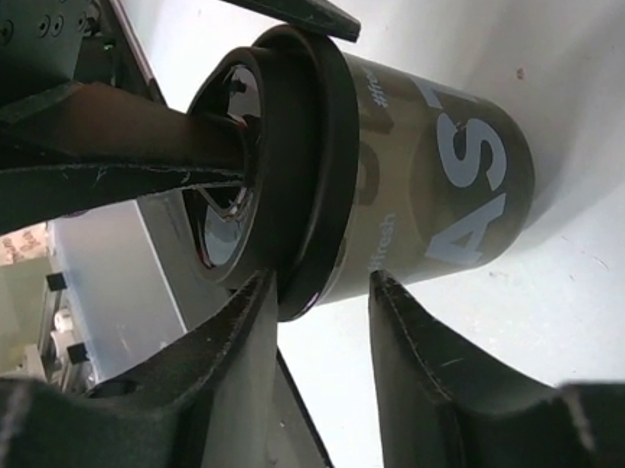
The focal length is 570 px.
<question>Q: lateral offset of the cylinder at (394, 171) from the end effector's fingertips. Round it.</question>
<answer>right by 2 centimeters</answer>
